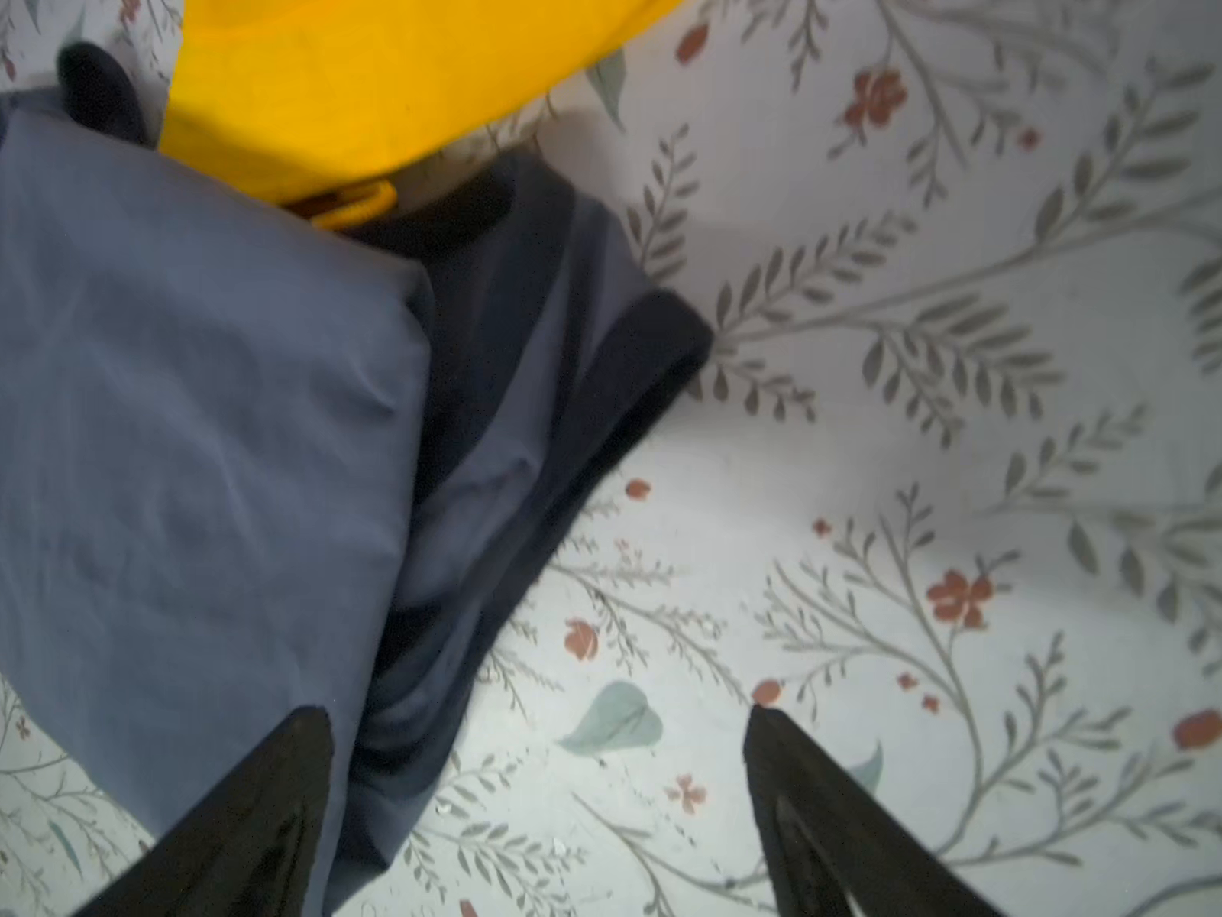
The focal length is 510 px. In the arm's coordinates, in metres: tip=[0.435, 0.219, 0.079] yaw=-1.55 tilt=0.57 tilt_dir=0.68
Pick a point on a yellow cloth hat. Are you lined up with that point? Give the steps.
Yellow cloth hat: pixel (318, 93)
Spot straight below the gripper: (619, 625)
Error right in the picture ≈ -0.088 m
Error up in the picture ≈ 0.151 m
Picture right, in the arm's axes = (cos(yaw), sin(yaw)) = (cos(-1.55), sin(-1.55)) = (0.021, -1.000)
Picture up, in the arm's axes = (-sin(yaw), cos(yaw)) = (1.000, 0.021)
Move = error right * picture right + error up * picture up = -0.088 * (0.021, -1.000) + 0.151 * (1.000, 0.021) = (0.149, 0.091) m
Goal = tip + move = (0.435, 0.219) + (0.149, 0.091) = (0.584, 0.310) m
Length of the move = sqrt(0.149^2 + 0.091^2) = 0.175 m
Lined up (within 0.02 m)? 0.175 >= 0.02, so no
